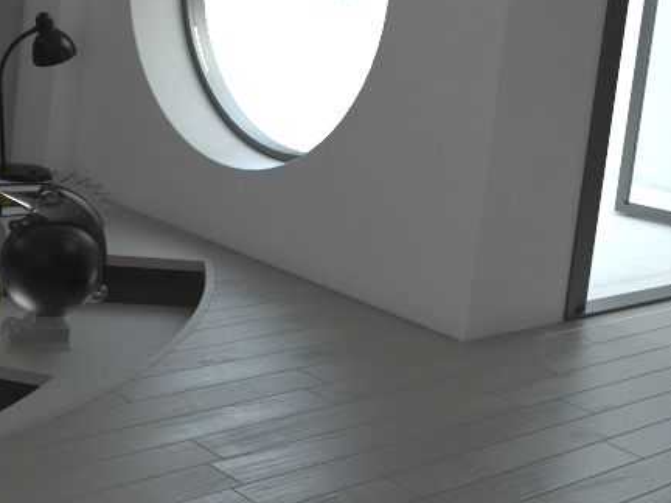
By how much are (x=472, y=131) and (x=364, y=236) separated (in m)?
0.61

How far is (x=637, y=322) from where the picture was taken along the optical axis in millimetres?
4854

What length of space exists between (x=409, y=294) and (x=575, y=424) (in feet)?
3.01

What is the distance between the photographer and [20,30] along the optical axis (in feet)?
19.3

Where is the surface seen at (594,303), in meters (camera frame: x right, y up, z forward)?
(0.93, -0.18, 4.97)

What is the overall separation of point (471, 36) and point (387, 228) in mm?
730

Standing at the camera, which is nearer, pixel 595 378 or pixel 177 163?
pixel 595 378

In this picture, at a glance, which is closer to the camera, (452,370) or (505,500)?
(505,500)

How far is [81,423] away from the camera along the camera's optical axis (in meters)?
3.42

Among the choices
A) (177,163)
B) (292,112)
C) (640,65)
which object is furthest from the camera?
(292,112)

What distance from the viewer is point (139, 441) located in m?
3.35

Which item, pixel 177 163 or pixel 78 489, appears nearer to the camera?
pixel 78 489

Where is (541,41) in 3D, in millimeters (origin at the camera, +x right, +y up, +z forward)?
(652, 663, 4303)

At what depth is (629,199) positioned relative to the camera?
27133 millimetres

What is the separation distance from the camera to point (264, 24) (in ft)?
78.3

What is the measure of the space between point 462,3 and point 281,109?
19858mm

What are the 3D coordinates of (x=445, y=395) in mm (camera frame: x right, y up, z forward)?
(306, -395, 3906)

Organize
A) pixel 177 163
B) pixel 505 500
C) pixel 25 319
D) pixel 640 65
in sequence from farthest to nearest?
pixel 640 65 > pixel 177 163 > pixel 25 319 > pixel 505 500

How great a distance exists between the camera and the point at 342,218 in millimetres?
4749

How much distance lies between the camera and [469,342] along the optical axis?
173 inches

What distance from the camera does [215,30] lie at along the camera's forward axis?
2362 cm

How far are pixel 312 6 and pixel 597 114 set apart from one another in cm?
1994

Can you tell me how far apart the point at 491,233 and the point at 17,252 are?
1.47m
